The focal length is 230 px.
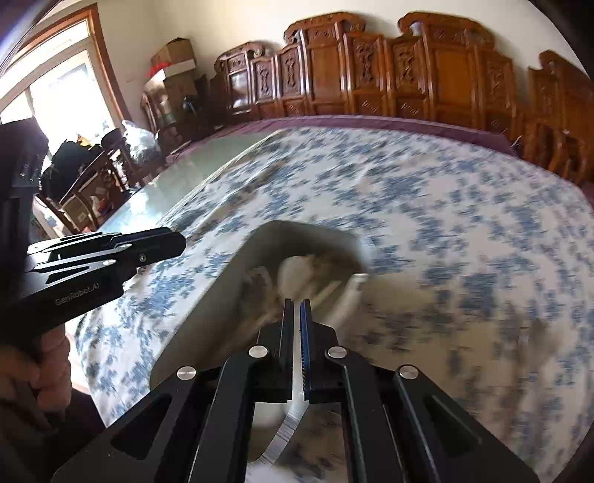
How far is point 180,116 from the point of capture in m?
1.425

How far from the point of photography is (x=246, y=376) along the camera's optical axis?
0.214 feet

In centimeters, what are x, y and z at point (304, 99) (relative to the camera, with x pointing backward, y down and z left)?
(-118.0, -92.3, -5.5)

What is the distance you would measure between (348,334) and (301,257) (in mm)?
91

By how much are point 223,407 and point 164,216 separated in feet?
1.593

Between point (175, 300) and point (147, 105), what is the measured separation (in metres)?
1.942

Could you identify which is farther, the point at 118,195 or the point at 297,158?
the point at 118,195

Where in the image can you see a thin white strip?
[297,405]

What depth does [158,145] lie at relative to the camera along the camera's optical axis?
136.8 cm

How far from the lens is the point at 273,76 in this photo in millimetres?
1182

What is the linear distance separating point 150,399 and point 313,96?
4.808ft

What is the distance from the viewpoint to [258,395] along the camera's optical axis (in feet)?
0.219

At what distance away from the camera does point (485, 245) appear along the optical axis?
21.4cm

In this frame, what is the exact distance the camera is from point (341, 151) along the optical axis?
46.3 cm

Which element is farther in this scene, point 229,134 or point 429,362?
point 229,134

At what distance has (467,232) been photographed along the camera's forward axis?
235 millimetres

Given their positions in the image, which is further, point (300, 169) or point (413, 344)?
point (300, 169)

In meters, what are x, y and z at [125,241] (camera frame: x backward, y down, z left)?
(-0.125, -0.006, 0.117)
